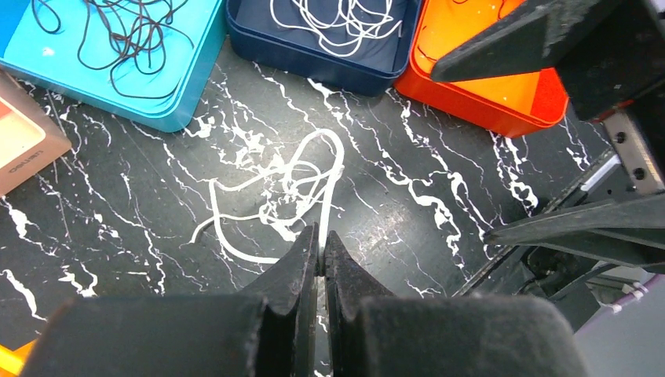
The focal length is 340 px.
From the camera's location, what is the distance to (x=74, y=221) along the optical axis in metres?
0.32

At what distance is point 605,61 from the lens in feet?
0.55

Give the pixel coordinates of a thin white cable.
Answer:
(274, 196)

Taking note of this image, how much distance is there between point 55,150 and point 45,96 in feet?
0.20

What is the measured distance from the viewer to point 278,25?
0.38 meters

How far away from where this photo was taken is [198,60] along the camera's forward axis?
31.3cm

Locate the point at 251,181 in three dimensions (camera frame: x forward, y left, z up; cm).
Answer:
(35.8, 8.5, 0.7)

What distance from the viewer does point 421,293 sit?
0.38m

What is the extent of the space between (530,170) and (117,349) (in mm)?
476

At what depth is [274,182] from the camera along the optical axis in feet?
1.19

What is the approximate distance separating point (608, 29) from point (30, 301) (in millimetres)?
477

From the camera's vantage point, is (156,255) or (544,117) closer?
(156,255)

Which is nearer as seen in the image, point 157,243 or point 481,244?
point 157,243

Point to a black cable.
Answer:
[117, 31]

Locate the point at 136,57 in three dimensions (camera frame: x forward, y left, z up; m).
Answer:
(0.341, 0.201, 0.134)

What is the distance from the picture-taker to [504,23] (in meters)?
0.16

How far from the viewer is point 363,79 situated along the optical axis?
13.92 inches

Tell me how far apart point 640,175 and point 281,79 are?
1.028 feet

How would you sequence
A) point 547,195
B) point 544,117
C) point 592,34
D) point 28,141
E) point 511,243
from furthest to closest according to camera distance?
point 547,195 > point 544,117 > point 28,141 > point 592,34 > point 511,243
